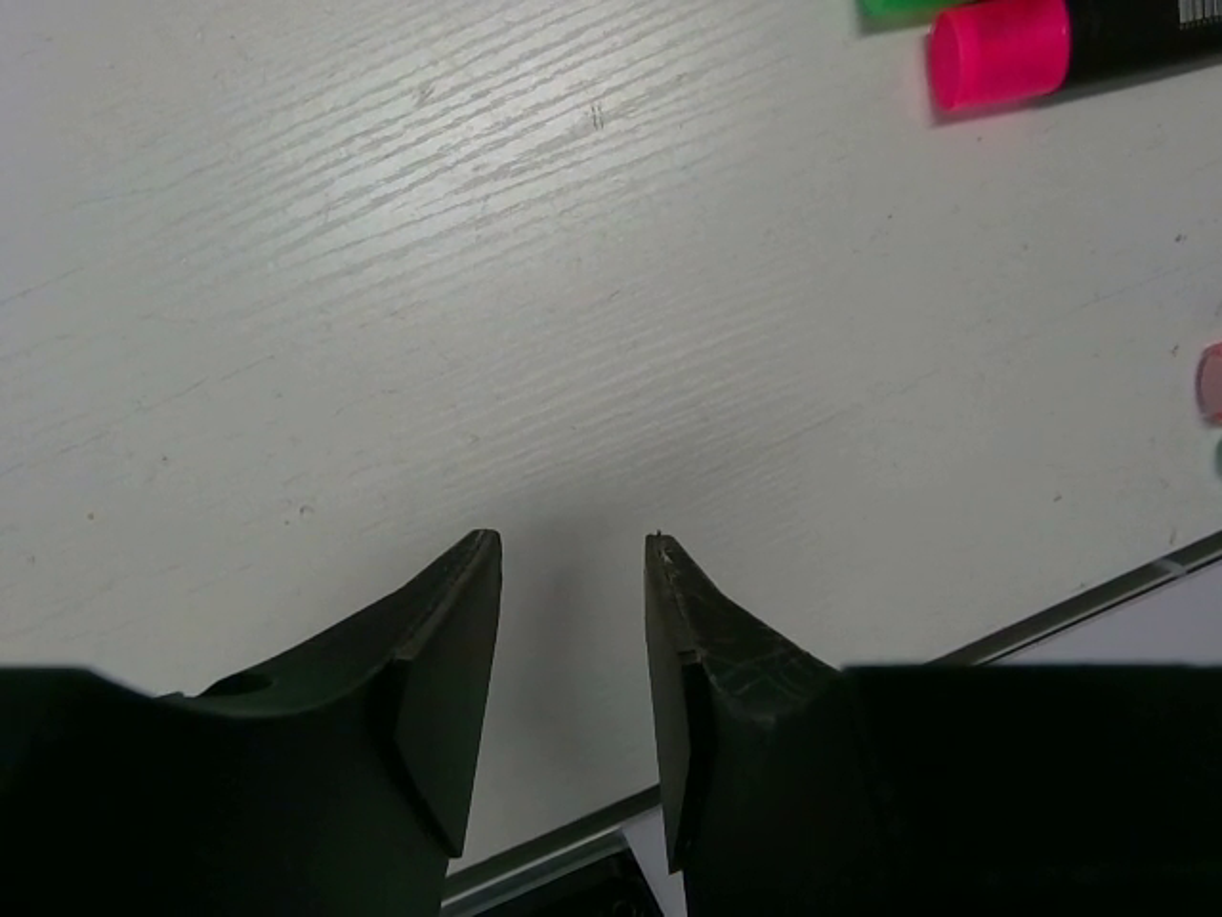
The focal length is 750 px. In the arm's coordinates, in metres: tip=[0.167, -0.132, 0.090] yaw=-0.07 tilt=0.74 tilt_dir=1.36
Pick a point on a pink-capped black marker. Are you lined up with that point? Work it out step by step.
Pink-capped black marker: at (999, 52)
Where the gripper would land if lowered vertically: (547, 478)
Error right in the picture ≈ 0.124 m
Error up in the picture ≈ 0.121 m
Picture right, in the arm's axes = (cos(yaw), sin(yaw)) = (cos(-0.07), sin(-0.07)) = (0.998, -0.070)
Picture up, in the arm's axes = (-sin(yaw), cos(yaw)) = (0.070, 0.998)
Move = error right × picture right + error up × picture up = 0.124 × (0.998, -0.070) + 0.121 × (0.070, 0.998) = (0.132, 0.112) m
Goal = tip + move = (0.167, -0.132) + (0.132, 0.112) = (0.299, -0.020) m
Length of the move = √(0.132² + 0.112²) = 0.173 m
Lined up (within 0.02 m)? 0.173 ≥ 0.02, so no
